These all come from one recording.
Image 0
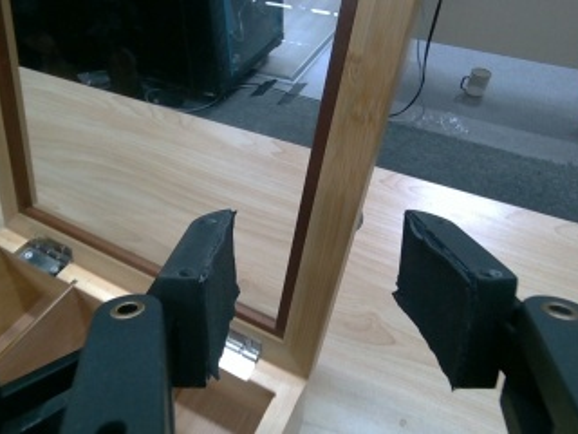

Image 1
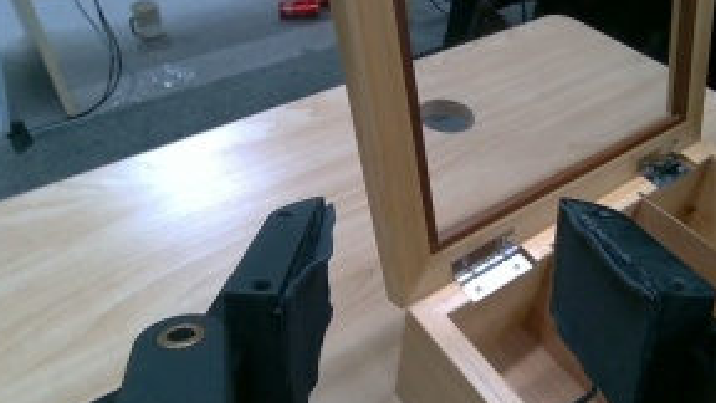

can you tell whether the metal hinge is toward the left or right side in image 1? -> right
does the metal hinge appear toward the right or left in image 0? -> left
